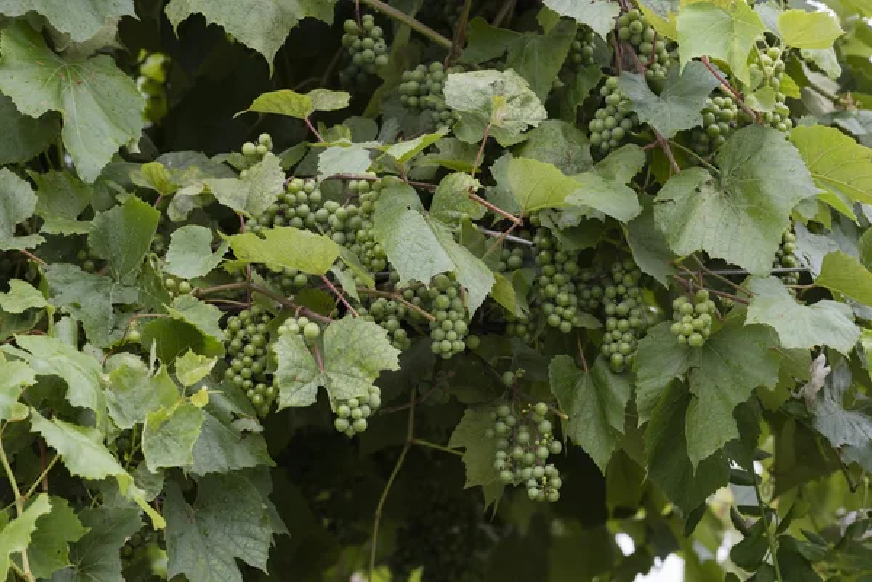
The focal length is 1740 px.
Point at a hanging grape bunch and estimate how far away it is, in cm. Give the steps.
Pixel: (622, 315)
Endpoints: (618, 373), (627, 259)
Size in the image = √((627 - 618)² + (373 - 259)²) = 114 px
Physical size ≈ 10.3 cm
Depth = focal length × physical size / size in the image = 1740 × 10.3 / 114 = 157.2 cm
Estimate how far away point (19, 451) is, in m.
1.46
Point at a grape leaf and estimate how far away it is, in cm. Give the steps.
Pixel: (736, 200)
Endpoints: (672, 246), (800, 159)
Size in the image = √((800 - 672)² + (246 - 159)²) = 155 px
Physical size ≈ 13.5 cm
Depth = focal length × physical size / size in the image = 1740 × 13.5 / 155 = 151.5 cm
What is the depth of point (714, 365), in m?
1.54
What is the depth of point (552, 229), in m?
1.56
